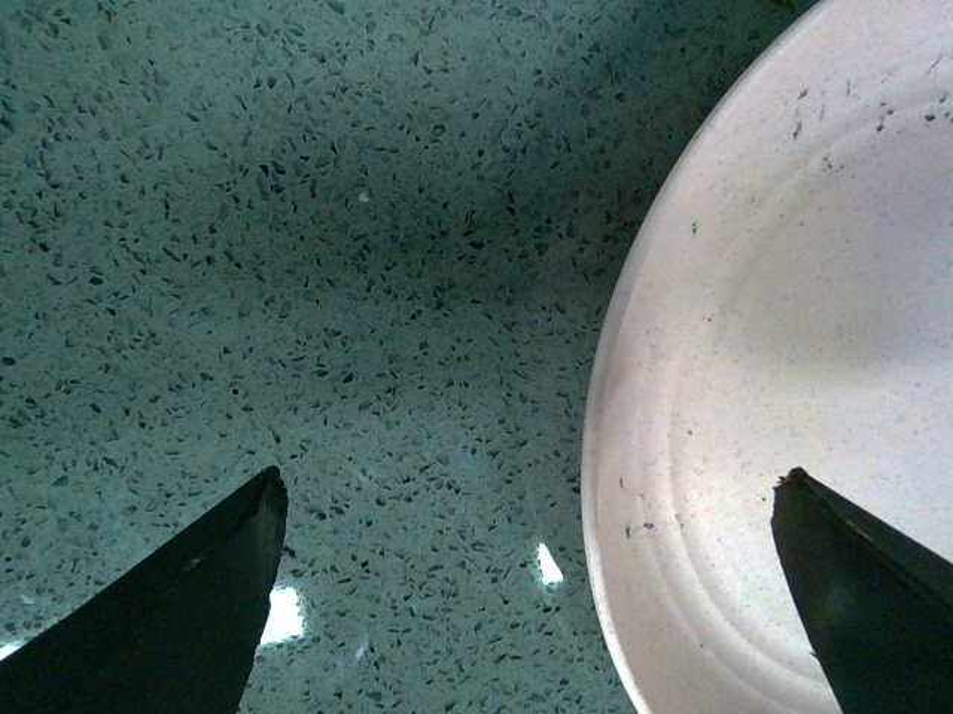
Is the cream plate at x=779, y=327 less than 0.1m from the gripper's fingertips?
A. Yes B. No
A. Yes

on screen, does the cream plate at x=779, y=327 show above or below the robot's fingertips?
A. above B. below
A. above

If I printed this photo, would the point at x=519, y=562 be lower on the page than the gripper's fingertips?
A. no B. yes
B. yes

